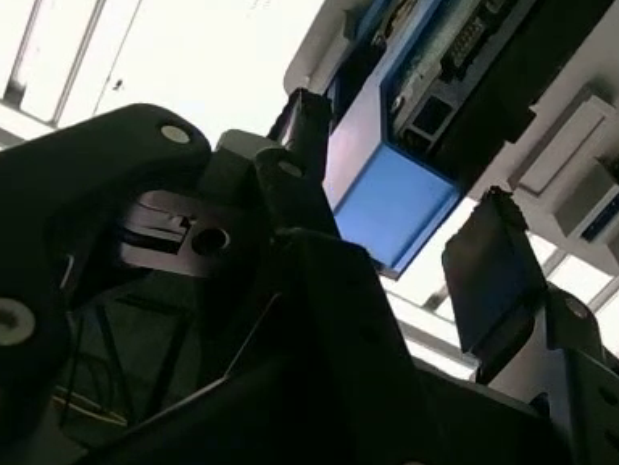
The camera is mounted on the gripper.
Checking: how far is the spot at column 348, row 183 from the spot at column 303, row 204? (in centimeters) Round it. About 4 cm.
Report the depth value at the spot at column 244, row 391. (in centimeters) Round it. Somewhere near 8 cm.
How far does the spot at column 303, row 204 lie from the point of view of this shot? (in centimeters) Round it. Estimated at 11 cm.
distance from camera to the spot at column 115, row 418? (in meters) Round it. It's about 1.48 m away.
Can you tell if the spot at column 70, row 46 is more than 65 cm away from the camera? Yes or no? No.
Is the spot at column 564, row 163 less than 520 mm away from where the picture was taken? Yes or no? Yes.
